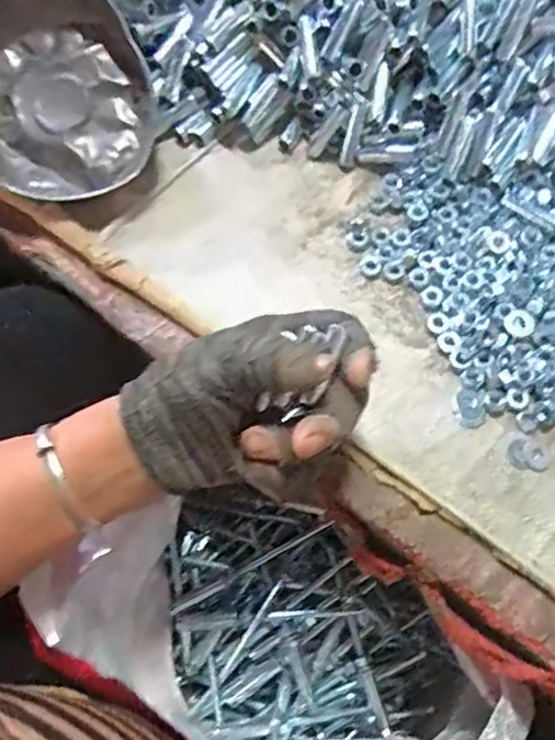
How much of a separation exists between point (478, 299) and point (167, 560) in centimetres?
31.3

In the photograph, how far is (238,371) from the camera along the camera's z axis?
1.027ft

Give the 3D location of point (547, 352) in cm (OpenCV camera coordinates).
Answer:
(16.8, -0.9, 39.2)

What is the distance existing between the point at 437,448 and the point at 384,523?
0.057 meters

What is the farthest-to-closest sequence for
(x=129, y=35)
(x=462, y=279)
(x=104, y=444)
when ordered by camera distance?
1. (x=129, y=35)
2. (x=462, y=279)
3. (x=104, y=444)

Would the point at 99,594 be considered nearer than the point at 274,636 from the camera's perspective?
Yes

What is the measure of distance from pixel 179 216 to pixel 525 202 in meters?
0.236

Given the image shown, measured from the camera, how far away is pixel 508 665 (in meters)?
0.356

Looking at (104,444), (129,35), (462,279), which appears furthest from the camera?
(129,35)

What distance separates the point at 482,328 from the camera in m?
0.403

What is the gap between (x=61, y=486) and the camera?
34.8cm

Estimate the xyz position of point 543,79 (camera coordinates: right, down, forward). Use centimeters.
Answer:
(17.9, -19.1, 43.3)

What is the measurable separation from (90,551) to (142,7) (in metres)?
0.363

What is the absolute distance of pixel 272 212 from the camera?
1.513 ft

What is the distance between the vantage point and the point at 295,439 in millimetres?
310

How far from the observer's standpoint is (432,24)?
44.2cm

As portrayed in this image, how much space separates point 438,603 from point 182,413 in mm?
188

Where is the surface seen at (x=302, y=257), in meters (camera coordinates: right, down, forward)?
(0.018, -0.074, 0.447)

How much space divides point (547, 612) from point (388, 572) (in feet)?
0.306

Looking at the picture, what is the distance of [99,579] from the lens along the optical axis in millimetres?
444

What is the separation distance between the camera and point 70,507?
352 millimetres

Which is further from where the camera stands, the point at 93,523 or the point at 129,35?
the point at 129,35

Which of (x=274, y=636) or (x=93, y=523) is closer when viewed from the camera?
(x=93, y=523)
